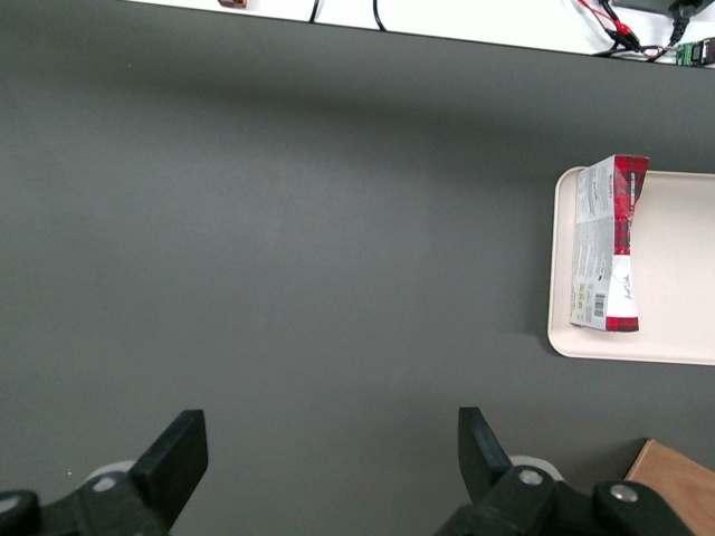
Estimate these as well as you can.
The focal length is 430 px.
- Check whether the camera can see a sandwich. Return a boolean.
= False
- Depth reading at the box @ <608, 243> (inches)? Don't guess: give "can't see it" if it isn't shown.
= 20.9
